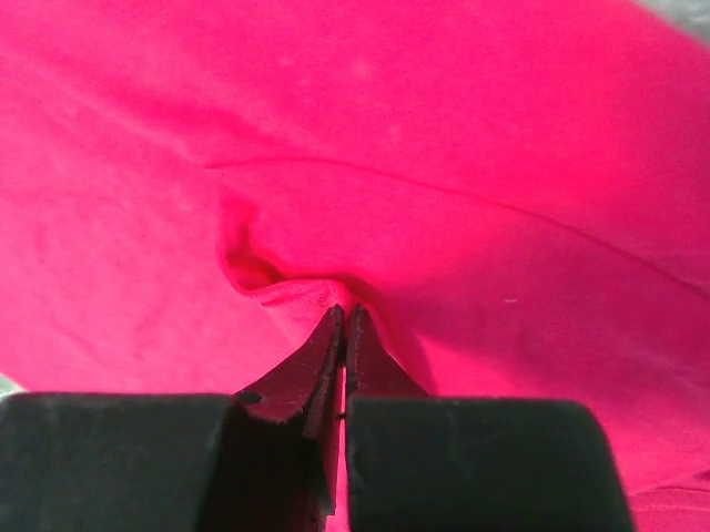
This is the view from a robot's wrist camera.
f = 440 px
What's the distance from my viewpoint to the surface at (670, 269), in cm? Round it.

Estimated at 12 centimeters.

Need the closer of the surface at (194, 284) and the surface at (429, 285) to the camera.

It's the surface at (429, 285).

What's the straight distance from the surface at (670, 269) over to the surface at (194, 284), in cm? Round it.

Close to 17 centimeters.

What distance separates the surface at (347, 28) from the camera, in cm? Round it.

Depth: 11 centimeters.

Which is further off, the surface at (478, 170) or the surface at (570, 21)?

The surface at (478, 170) is deeper.

What's the camera's distance to the surface at (291, 324), in cm? Round it.

Roughly 18 centimeters from the viewpoint.

